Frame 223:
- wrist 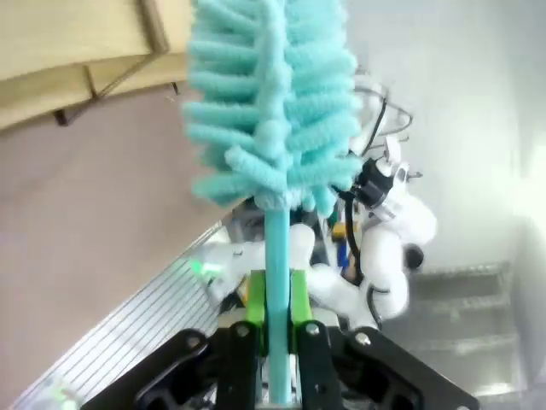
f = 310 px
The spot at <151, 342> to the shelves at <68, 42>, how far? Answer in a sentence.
The actual distance between the spot at <151, 342> and the shelves at <68, 42> is close to 875 millimetres.
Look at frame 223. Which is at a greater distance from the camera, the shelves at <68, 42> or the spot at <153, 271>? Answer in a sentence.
Of the shelves at <68, 42> and the spot at <153, 271>, the one with the larger depth is the spot at <153, 271>.
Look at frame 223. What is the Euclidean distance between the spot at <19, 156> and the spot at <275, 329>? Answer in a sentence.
The straight-line distance between the spot at <19, 156> and the spot at <275, 329> is 625 millimetres.
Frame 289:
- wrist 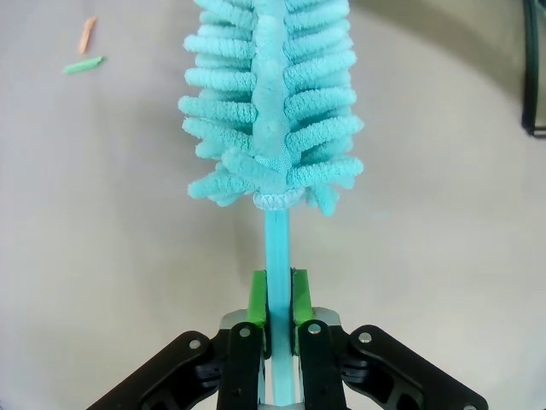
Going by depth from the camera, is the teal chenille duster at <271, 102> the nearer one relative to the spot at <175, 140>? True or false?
True
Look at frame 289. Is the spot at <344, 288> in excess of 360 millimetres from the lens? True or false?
False
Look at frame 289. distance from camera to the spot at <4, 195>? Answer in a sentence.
From the lens, the spot at <4, 195> is about 176 millimetres away.
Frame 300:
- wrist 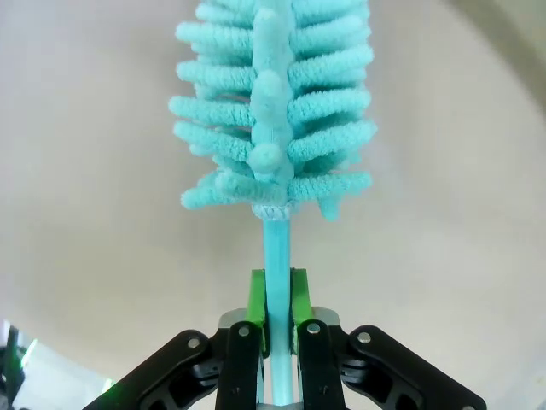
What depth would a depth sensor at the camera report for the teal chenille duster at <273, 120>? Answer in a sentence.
In this image, the depth of the teal chenille duster at <273, 120> is roughly 99 millimetres.
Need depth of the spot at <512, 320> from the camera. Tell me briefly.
The spot at <512, 320> sits 283 millimetres from the camera.
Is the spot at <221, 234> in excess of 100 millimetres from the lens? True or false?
True
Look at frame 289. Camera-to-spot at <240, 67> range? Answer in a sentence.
From the lens, the spot at <240, 67> is about 105 millimetres away.
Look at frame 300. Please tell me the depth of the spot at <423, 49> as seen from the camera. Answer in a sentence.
The camera sees the spot at <423, 49> at a depth of 176 millimetres.
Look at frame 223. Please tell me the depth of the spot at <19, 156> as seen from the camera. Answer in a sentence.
The distance from the camera to the spot at <19, 156> comes out to 460 millimetres.
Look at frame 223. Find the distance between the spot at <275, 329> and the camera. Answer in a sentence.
Along the camera's viewing axis, the spot at <275, 329> is 124 millimetres out.
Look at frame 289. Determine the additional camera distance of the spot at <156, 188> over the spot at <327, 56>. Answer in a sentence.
The difference in camera distance, the spot at <156, 188> minus the spot at <327, 56>, is 91 millimetres.
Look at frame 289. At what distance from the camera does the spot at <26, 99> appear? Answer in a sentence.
From where the picture was taken, the spot at <26, 99> is about 167 millimetres away.
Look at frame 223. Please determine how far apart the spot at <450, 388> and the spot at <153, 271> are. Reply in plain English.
Straight-line distance, the spot at <450, 388> to the spot at <153, 271>: 784 millimetres.
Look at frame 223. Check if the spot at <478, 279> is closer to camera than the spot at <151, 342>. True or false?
False
